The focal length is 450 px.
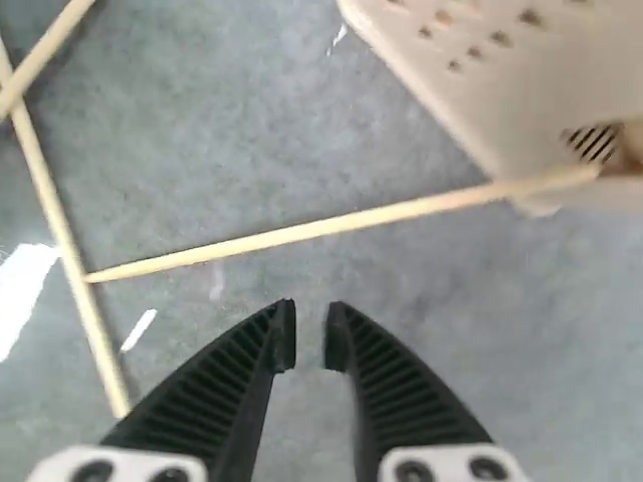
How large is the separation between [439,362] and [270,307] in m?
0.112

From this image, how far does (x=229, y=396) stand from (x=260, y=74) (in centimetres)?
13.7

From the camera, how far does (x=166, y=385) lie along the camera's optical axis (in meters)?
0.095

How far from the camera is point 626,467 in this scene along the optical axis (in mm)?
233

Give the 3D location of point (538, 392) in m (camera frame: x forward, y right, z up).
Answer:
(0.220, 0.100, -0.073)

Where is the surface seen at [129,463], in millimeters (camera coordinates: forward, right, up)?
(72, -32, -35)

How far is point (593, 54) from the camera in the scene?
10.4 cm

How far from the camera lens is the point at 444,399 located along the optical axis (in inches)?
3.63

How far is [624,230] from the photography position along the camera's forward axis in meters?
0.221

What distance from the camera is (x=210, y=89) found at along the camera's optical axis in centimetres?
18.4

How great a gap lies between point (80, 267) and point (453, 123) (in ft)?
0.533

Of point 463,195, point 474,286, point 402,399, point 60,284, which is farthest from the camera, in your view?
point 474,286

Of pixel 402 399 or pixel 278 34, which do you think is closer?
pixel 402 399

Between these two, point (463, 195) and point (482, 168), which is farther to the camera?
point (482, 168)

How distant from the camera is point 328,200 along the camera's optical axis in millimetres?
195

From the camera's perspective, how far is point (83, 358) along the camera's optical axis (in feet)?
0.607

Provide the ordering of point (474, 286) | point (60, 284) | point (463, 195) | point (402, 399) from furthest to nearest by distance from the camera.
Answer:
point (474, 286) > point (60, 284) > point (463, 195) > point (402, 399)

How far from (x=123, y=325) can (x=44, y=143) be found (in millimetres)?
78

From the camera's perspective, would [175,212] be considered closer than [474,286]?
Yes

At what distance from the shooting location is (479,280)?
0.210 m

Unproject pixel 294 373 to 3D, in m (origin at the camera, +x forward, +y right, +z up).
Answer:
(0.200, -0.016, -0.058)

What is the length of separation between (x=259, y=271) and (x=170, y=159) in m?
0.058
